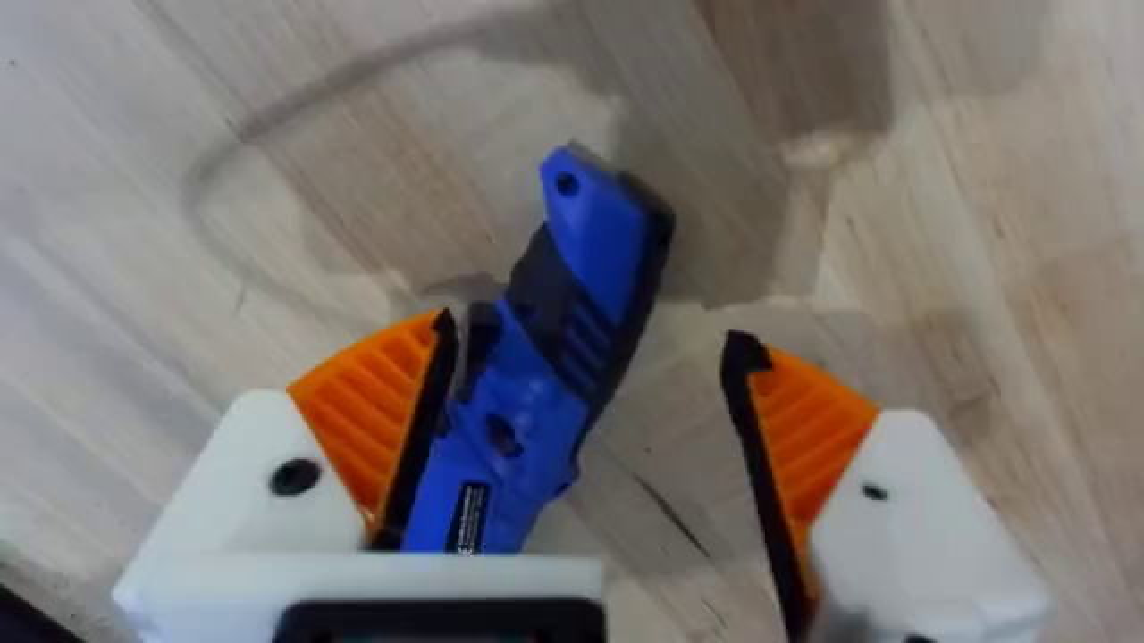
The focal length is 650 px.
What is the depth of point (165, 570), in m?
0.124
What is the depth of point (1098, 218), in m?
0.217
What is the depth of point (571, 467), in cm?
22.8
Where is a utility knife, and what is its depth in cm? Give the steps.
Position in the image: (535, 374)
Edges: (469, 338), (604, 403)
Apparent size = sqrt((604 - 469)^2 + (403 - 338)^2) = 150 px
Actual size: about 4.9 cm
Depth = focal length * actual size / apparent size = 650 * 4.9 / 150 = 21.2 cm
